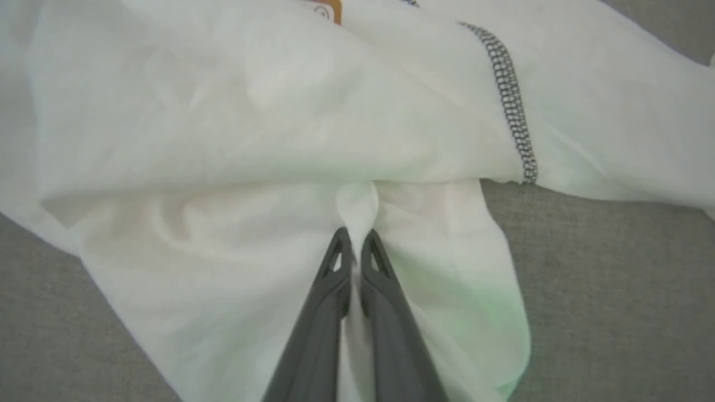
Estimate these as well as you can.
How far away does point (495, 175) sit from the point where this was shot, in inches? I'd say 4.6 in.
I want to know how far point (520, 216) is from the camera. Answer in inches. The depth is 4.8 in.
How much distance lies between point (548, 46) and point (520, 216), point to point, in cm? About 7.8 cm.
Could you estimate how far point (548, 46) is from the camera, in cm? Close to 12.0 cm.
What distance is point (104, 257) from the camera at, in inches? The depth is 4.1 in.
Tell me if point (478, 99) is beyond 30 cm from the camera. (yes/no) No
